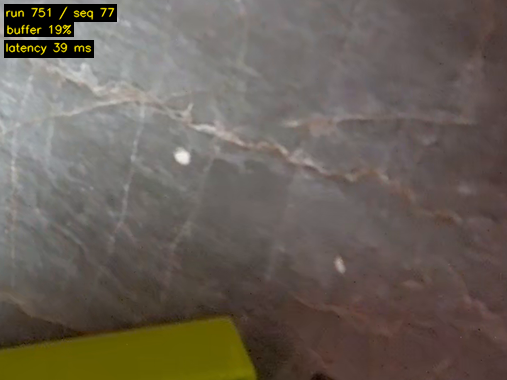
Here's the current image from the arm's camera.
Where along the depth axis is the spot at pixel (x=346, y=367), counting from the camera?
12 centimetres
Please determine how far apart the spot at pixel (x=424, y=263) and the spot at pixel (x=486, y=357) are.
2 centimetres
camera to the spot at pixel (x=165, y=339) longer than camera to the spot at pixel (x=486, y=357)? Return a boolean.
False
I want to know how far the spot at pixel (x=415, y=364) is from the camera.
12 centimetres
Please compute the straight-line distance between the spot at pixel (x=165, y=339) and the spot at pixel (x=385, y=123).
6 centimetres
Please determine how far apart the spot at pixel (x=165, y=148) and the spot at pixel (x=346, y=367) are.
6 centimetres
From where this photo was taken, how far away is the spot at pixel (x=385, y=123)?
11 centimetres
